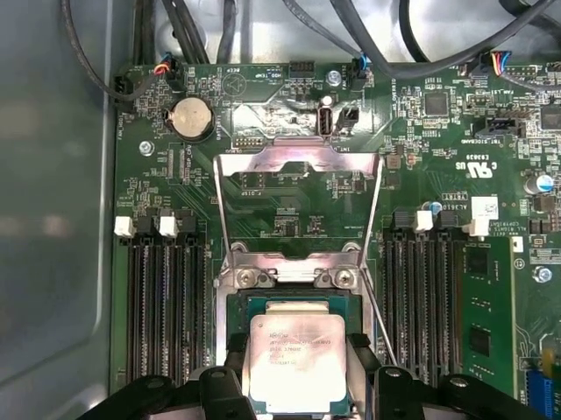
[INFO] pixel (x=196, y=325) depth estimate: 7 inches
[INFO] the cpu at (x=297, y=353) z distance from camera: 6 inches
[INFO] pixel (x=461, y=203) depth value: 7 inches
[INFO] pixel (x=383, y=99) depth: 7 inches
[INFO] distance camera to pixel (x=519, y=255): 7 inches
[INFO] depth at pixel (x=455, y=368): 6 inches
